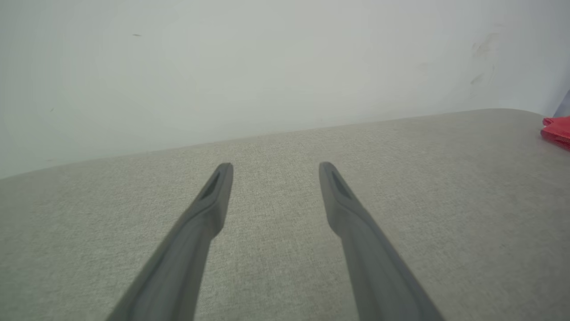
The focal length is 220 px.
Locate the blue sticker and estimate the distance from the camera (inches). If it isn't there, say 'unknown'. unknown
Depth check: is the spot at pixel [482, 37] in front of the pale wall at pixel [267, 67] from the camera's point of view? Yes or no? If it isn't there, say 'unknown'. No
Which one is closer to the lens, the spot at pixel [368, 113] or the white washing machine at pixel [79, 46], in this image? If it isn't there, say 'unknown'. unknown
